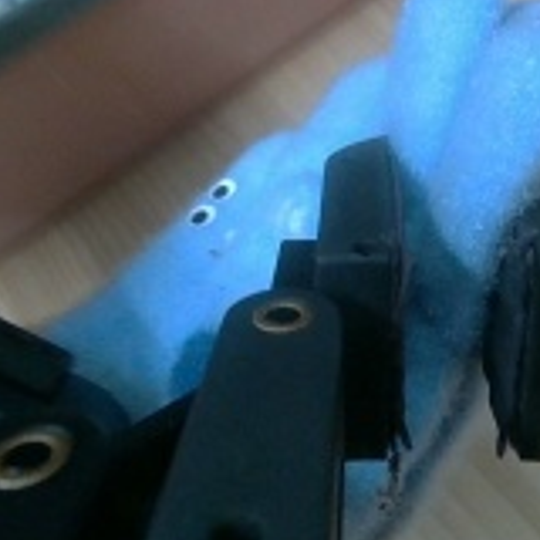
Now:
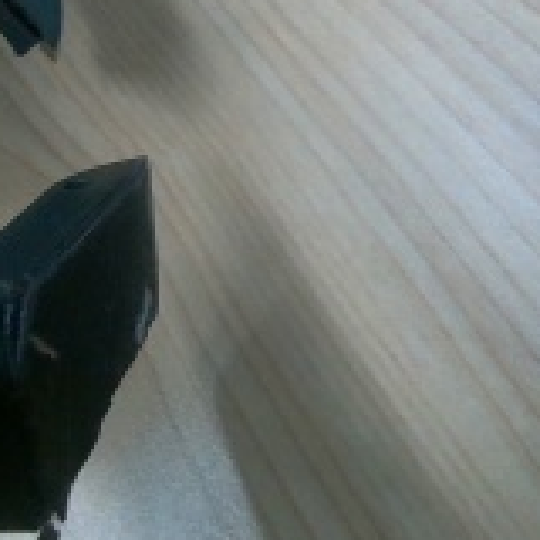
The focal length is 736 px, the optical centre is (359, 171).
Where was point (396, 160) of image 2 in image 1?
out of view
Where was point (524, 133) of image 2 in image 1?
out of view
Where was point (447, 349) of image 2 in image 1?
out of view
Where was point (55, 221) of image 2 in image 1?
on the gripper
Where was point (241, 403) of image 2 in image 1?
out of view
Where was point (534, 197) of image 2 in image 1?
out of view
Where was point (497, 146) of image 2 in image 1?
out of view
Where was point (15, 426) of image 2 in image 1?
on the gripper
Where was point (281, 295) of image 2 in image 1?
out of view
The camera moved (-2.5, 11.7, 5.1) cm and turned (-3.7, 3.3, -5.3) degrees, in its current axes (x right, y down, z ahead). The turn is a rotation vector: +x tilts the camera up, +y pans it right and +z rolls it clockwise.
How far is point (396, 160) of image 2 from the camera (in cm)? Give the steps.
In image 1: out of view, so can't triangulate
Depth ≈ 12.8 cm
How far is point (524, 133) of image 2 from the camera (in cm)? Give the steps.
In image 1: out of view, so can't triangulate
Depth ≈ 12.6 cm
